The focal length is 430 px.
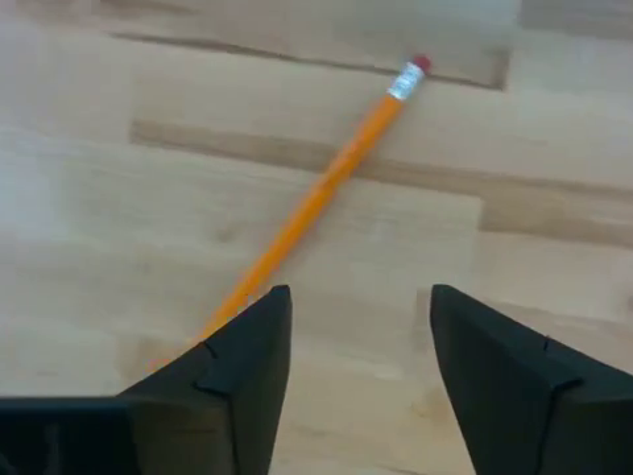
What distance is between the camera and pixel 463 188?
17.7 cm

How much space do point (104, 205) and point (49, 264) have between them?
4.1cm

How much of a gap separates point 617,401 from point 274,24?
17.5 centimetres

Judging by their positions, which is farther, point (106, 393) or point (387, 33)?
point (106, 393)

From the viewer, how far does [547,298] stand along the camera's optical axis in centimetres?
18.0

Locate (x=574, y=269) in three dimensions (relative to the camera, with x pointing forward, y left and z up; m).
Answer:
(0.177, -0.110, -0.014)

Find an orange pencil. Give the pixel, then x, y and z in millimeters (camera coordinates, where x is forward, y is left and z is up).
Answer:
(313, 198), at (185, 1, 17)

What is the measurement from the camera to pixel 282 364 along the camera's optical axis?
0.297ft

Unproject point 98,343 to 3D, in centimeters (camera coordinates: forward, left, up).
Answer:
(20.7, 10.4, -5.1)

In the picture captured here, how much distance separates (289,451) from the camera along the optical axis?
0.671ft

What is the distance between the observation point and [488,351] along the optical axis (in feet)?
0.249

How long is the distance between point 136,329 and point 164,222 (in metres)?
0.053

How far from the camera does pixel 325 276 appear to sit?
0.190m

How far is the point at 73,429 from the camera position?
0.110 feet

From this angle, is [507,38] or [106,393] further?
[106,393]

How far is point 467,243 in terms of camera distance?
0.592 feet

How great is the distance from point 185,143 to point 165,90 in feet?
0.077
